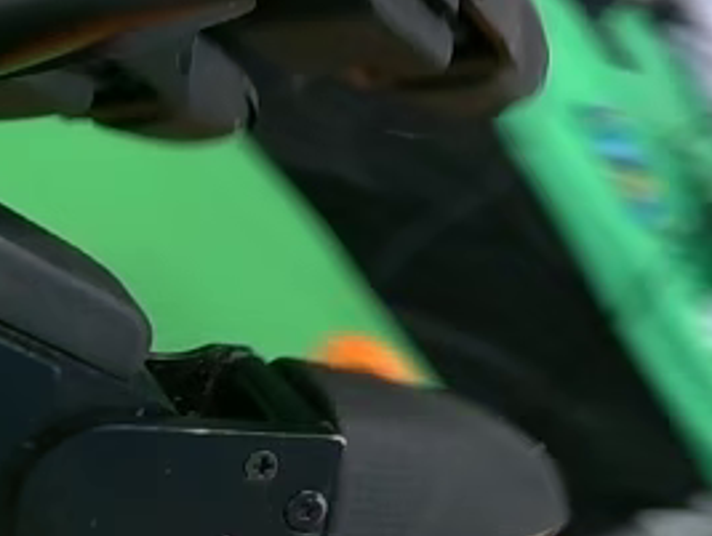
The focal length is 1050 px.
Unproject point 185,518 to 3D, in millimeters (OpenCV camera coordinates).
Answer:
(-14, 20, 84)

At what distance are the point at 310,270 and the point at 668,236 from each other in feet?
1.654

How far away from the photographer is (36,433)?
0.078m

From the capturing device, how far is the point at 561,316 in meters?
0.897

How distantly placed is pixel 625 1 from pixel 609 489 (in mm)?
638

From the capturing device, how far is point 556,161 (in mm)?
854

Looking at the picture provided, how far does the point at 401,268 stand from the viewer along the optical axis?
904 mm

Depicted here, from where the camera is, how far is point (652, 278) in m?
0.877

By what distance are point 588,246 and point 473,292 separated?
10.6 cm

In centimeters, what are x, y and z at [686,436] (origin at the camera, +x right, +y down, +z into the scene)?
(28.9, 14.6, 91.3)

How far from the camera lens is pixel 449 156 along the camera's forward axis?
34.05 inches

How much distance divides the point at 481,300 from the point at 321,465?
82.4 centimetres

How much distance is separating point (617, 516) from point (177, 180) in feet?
2.003

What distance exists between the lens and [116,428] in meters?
0.080

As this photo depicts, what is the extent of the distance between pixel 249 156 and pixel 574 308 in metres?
0.399

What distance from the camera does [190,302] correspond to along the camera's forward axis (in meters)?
0.487

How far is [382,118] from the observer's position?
85.8cm

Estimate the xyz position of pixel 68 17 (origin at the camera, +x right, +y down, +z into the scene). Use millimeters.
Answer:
(-16, -14, 58)
